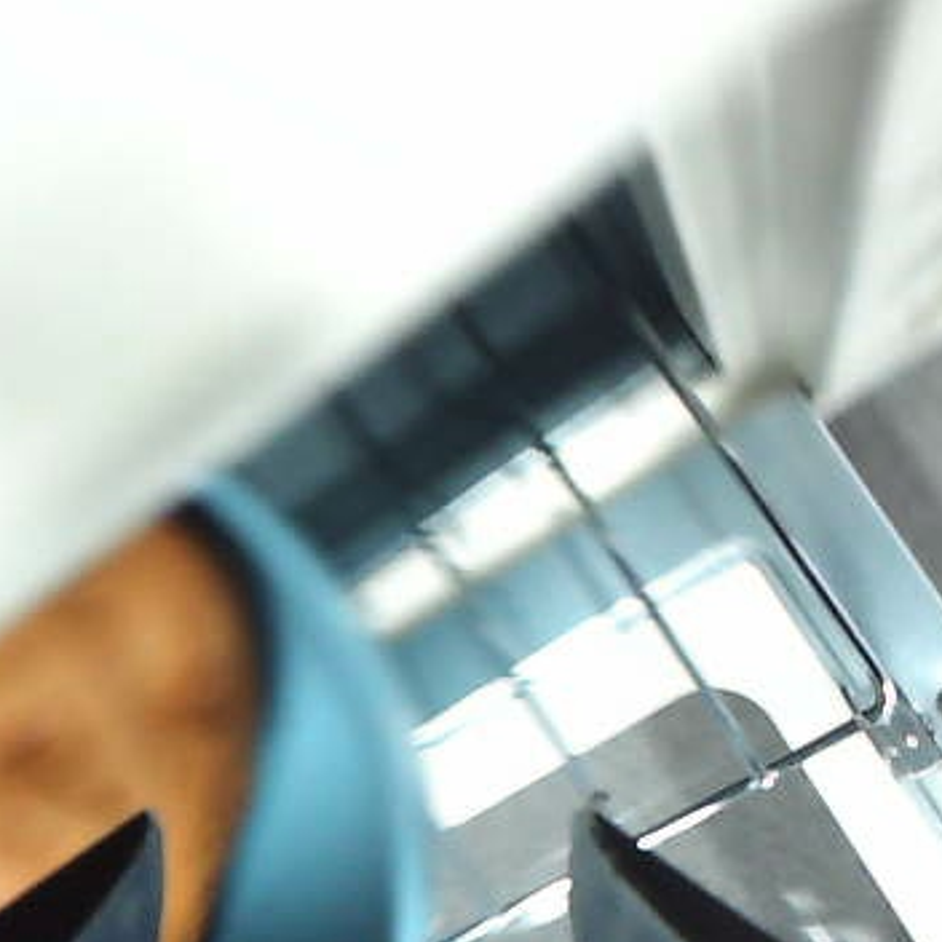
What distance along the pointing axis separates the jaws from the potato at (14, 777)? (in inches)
~1.6 in

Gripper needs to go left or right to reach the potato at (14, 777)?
left

